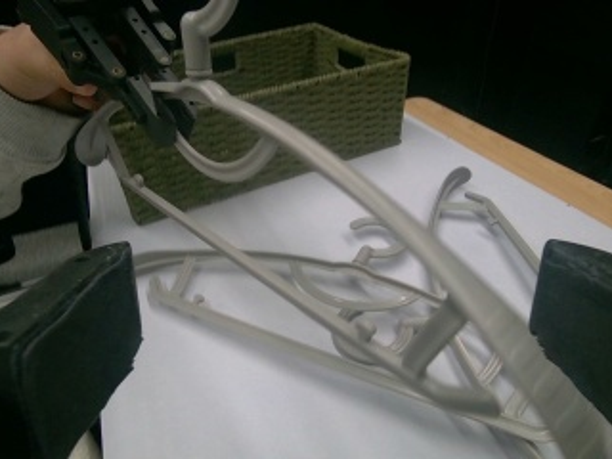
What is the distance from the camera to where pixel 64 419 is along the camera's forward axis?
6.4cm

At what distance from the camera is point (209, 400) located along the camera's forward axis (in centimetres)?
30.2

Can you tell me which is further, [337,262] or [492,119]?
[492,119]

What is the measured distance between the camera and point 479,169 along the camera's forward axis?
0.536 metres

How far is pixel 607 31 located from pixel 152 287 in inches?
61.51

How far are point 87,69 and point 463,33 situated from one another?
1.416 m

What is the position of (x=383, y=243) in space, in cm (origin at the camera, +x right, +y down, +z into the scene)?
(8.0, 1.5, 43.3)

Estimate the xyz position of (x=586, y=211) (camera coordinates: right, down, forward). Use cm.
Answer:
(32.4, -2.1, 48.6)

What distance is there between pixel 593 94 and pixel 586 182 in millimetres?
1138

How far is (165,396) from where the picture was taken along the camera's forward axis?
0.306 metres

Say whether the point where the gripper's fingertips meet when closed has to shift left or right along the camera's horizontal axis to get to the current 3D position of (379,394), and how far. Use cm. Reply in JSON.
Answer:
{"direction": "right", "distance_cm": 4.7}

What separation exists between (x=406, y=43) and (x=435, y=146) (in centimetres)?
86.8

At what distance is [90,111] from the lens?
0.341 metres

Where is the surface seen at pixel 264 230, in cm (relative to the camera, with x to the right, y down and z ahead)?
(-4.6, 0.1, 46.1)

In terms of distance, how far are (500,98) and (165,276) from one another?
157.7cm

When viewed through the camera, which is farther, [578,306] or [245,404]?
[245,404]

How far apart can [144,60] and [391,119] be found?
37.3 cm

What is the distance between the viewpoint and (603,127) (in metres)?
1.499

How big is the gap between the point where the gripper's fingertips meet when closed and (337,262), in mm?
273

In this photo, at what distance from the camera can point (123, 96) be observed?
24.6 centimetres

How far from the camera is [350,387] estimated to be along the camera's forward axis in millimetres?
306

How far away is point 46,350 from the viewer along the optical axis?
6.0 centimetres

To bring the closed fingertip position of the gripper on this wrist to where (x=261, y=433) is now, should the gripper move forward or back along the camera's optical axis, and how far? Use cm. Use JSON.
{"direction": "forward", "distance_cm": 17.0}

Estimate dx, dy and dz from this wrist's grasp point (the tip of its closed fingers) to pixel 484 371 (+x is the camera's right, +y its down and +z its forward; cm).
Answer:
(12.2, 9.5, 18.7)

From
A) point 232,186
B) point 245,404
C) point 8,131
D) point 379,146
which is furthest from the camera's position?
point 379,146

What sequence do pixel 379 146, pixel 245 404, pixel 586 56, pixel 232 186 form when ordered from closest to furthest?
pixel 245 404, pixel 232 186, pixel 379 146, pixel 586 56

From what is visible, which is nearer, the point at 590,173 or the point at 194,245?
the point at 194,245
